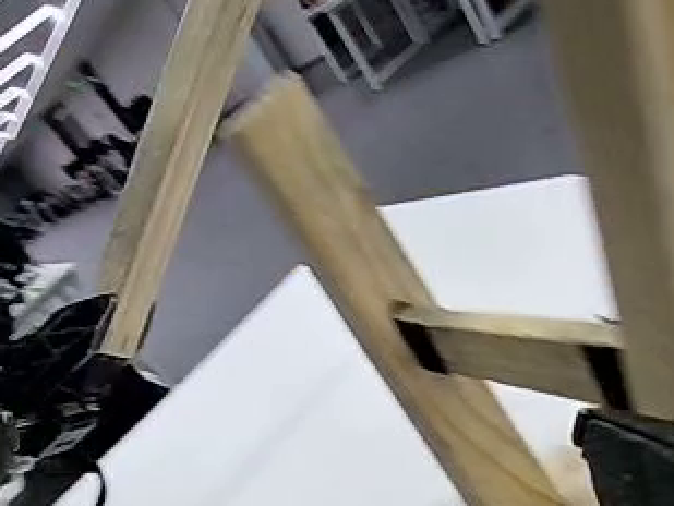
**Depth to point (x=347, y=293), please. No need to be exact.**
~27 cm

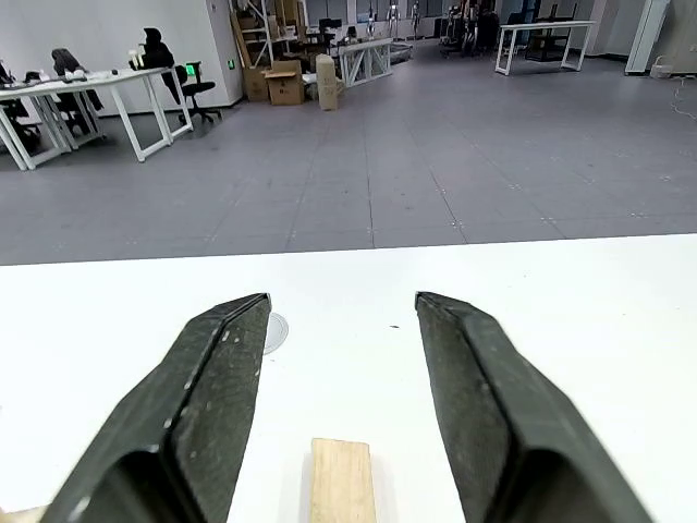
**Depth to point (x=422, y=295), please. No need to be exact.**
~10 cm

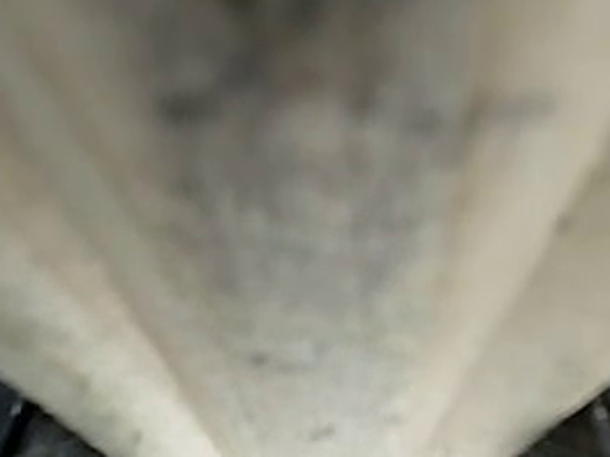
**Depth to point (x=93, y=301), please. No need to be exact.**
~5 cm

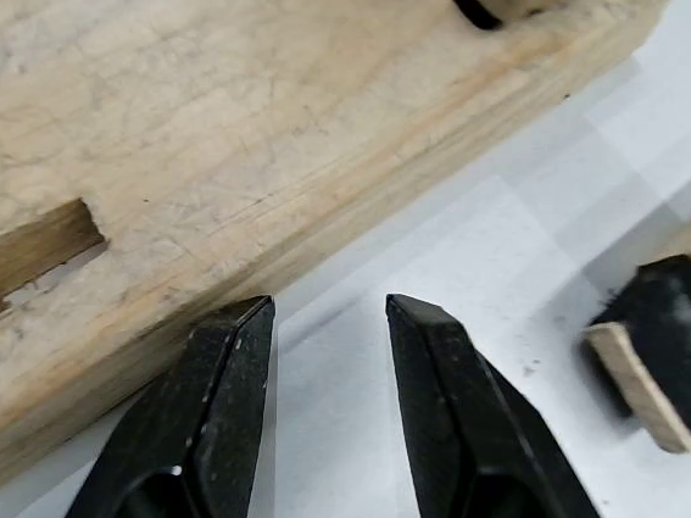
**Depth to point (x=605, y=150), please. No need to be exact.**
~13 cm

